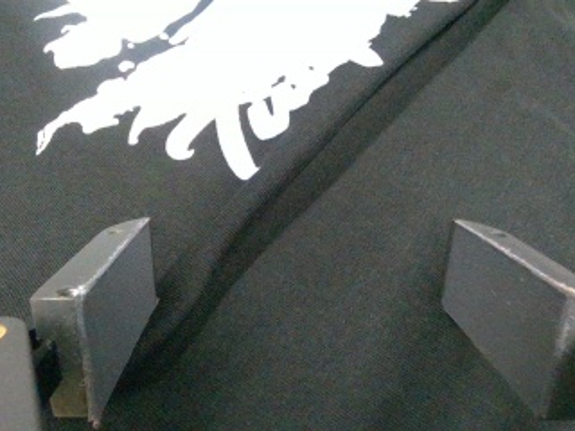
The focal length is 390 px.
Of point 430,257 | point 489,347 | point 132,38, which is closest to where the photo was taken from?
point 489,347

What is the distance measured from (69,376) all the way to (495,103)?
170mm

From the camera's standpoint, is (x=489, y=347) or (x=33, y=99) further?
(x=33, y=99)

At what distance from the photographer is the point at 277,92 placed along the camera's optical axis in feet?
0.464

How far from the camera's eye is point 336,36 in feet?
0.530

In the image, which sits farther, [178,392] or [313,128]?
[313,128]

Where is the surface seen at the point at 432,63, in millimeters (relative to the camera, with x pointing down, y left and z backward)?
(-65, -61, -169)

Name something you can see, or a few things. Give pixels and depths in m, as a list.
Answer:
- shirt fabric (423, 135): 0.147 m

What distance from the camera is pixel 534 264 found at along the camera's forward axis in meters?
0.076

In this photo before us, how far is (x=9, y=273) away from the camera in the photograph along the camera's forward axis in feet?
0.304

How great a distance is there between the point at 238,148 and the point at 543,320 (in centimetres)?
9.2

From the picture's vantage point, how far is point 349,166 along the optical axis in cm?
13.7

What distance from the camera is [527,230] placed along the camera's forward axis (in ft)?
0.406

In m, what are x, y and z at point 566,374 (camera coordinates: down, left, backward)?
(0.027, -0.047, -0.069)

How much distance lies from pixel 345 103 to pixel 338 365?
8.9cm

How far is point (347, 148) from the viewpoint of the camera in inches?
5.53

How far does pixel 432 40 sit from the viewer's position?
17.1cm
